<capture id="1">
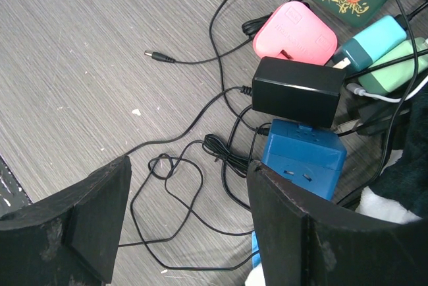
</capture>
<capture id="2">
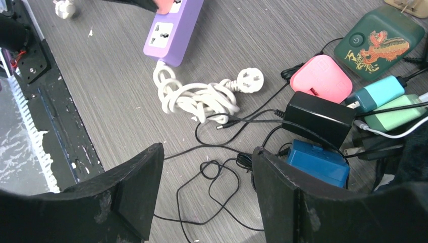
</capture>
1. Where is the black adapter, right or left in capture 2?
Right.
